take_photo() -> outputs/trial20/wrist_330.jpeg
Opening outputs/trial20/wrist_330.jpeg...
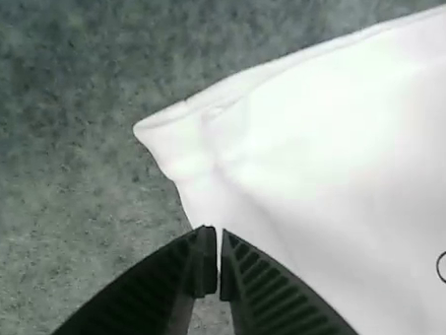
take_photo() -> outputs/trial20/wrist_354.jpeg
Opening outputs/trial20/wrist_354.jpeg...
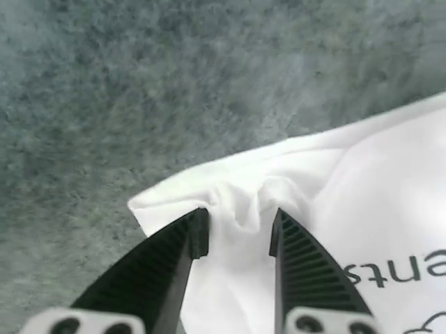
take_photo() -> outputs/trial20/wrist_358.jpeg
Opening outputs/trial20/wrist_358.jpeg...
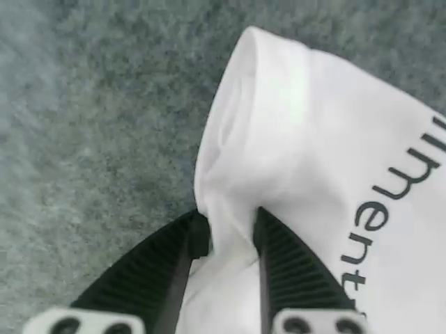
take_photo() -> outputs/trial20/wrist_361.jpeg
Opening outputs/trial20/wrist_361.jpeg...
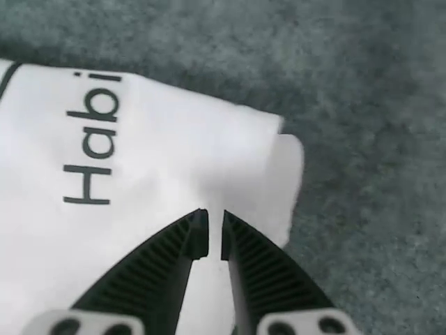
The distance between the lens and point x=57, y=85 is 13 centimeters.
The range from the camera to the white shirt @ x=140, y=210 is 15 centimeters.
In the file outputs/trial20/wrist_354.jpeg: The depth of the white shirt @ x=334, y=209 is 13 centimeters.
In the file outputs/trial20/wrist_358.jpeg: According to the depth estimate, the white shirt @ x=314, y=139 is 10 centimeters from the camera.
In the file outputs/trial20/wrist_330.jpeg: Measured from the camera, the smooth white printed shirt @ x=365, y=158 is 13 centimeters away.
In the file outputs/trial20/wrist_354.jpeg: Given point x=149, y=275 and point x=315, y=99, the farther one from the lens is point x=315, y=99.
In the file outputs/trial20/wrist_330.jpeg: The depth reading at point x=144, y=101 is 13 centimeters.
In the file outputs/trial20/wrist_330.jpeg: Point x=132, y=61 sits 13 centimeters from the camera.
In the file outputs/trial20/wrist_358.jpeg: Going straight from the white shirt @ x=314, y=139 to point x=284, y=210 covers 3 centimeters.
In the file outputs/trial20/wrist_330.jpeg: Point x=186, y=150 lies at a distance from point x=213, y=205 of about 2 centimeters.
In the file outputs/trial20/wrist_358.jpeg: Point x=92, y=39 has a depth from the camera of 9 centimeters.
